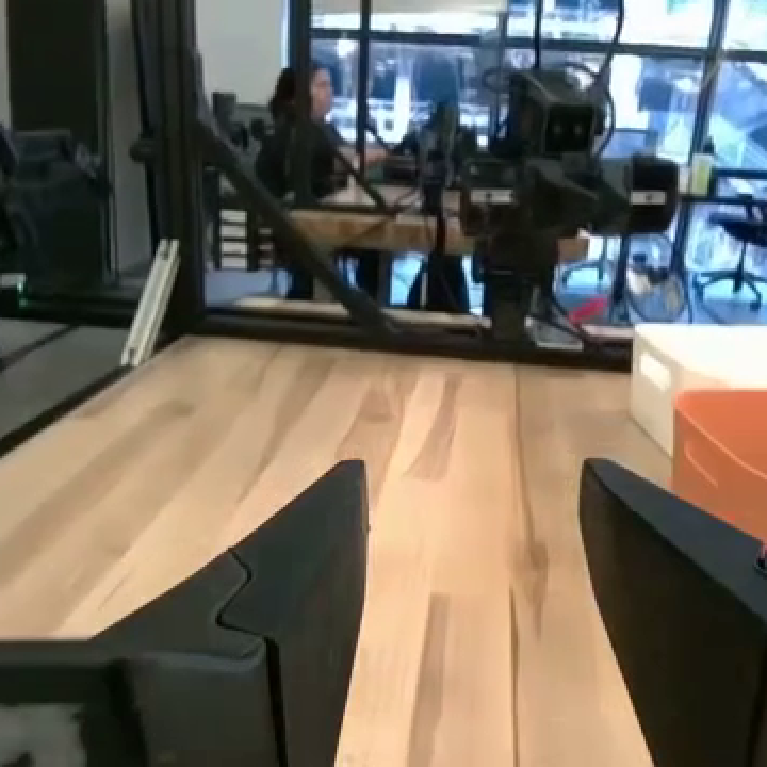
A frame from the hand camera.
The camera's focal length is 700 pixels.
Input: find the forward offset of the orange bin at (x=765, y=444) from the fingertips along the tool axis
Give it in millimeters. Roughly is fine.
Output: approximately 347 millimetres
Input: In order to align with the orange bin, should the arm translate left or right?
Output: right
